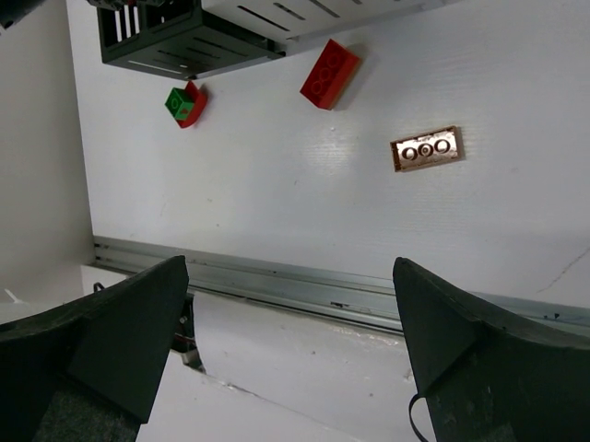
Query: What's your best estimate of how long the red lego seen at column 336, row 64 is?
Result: 2.5 in
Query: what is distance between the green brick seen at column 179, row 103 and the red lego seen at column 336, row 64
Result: 9.8 in
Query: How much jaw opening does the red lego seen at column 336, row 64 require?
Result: 1.5 in
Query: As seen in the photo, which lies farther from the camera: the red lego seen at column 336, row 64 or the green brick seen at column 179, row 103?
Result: The green brick
